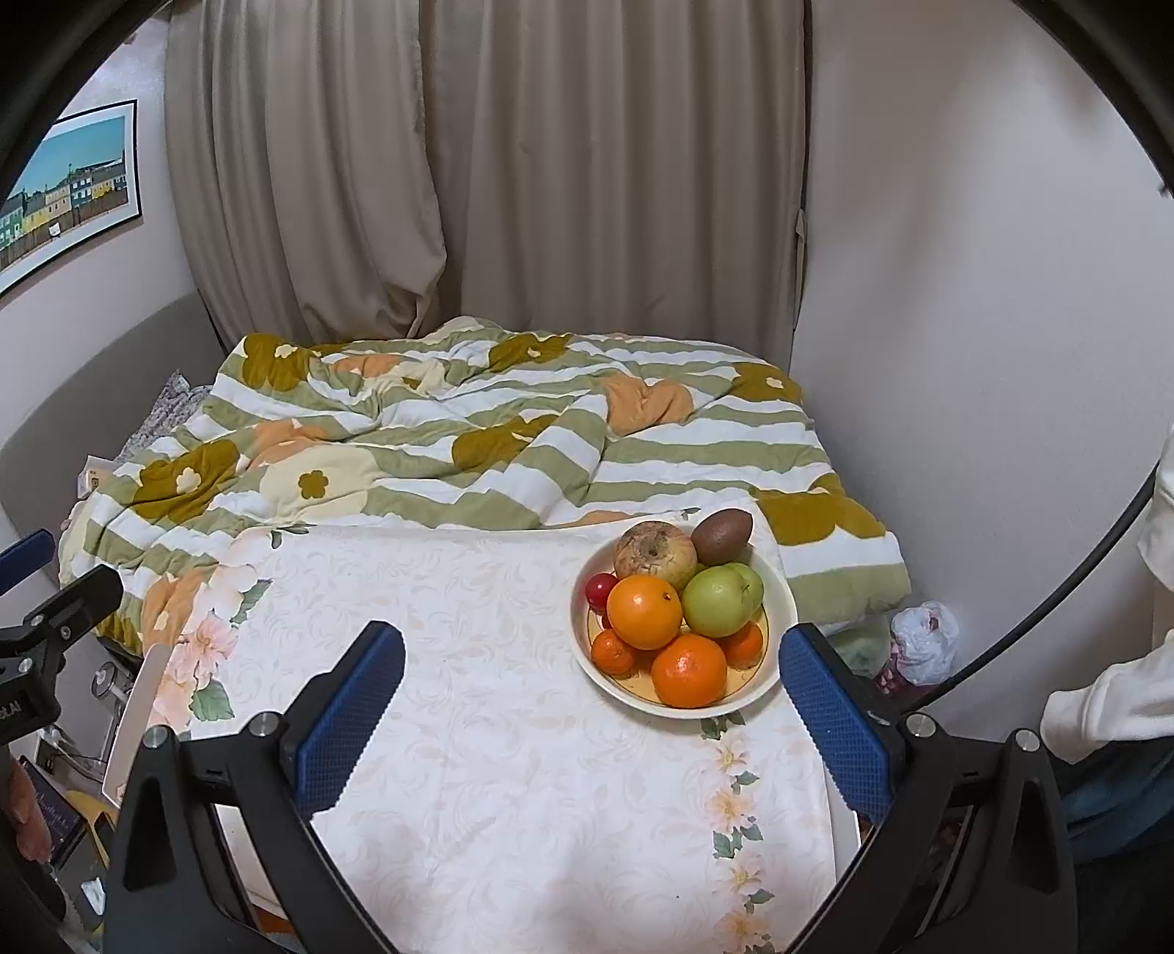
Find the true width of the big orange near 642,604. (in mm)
The width of the big orange near 642,604 is 55 millimeters.
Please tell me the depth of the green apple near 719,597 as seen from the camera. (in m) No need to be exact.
From the viewpoint of this photo, the green apple near 719,597 is 0.32 meters away.
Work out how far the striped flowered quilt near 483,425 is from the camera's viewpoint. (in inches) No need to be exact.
In camera coordinates, the striped flowered quilt near 483,425 has a depth of 37 inches.
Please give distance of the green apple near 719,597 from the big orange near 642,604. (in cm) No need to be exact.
The straight-line distance between the green apple near 719,597 and the big orange near 642,604 is 6 centimeters.
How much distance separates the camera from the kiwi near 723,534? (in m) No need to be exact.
The kiwi near 723,534 sits 0.38 meters from the camera.
